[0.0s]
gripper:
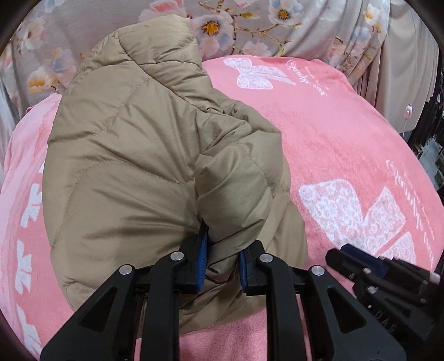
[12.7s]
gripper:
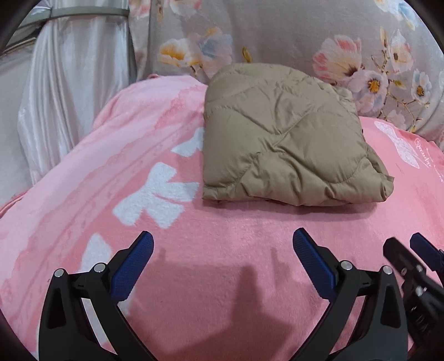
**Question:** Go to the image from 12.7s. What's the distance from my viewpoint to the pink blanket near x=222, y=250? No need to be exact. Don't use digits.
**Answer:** fifteen centimetres

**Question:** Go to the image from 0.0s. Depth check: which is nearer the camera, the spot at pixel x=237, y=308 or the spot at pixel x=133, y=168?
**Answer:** the spot at pixel x=237, y=308

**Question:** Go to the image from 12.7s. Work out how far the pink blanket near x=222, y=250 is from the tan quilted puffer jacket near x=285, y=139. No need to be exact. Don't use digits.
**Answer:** twelve centimetres

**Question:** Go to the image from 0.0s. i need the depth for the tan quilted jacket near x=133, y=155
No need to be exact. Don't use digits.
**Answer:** thirteen centimetres

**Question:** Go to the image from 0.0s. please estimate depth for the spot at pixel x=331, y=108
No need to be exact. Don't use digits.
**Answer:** thirty-seven centimetres

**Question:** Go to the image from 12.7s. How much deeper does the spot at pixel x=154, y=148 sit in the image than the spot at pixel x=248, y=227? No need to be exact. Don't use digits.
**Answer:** fourteen centimetres

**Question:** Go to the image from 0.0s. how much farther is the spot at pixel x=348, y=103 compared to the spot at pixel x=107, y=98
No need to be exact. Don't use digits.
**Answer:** twenty-nine centimetres

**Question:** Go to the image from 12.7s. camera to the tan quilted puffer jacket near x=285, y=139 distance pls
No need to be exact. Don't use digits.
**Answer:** sixteen centimetres

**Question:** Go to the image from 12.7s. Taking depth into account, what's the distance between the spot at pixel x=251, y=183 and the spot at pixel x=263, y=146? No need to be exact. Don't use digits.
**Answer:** four centimetres

